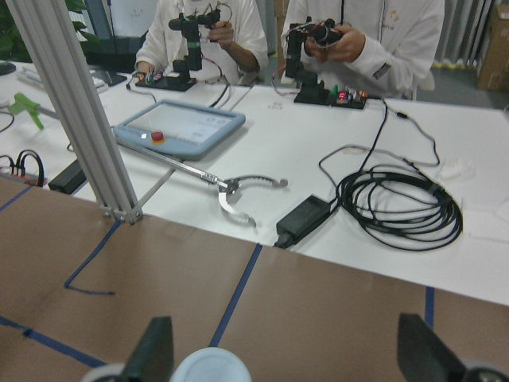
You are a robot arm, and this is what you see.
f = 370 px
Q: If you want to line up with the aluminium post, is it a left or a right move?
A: My answer: left.
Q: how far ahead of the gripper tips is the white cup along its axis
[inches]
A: Roughly 3.7 inches.
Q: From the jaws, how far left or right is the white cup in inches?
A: 1.7 inches to the left, approximately.
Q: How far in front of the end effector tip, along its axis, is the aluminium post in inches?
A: It's 13.7 inches.
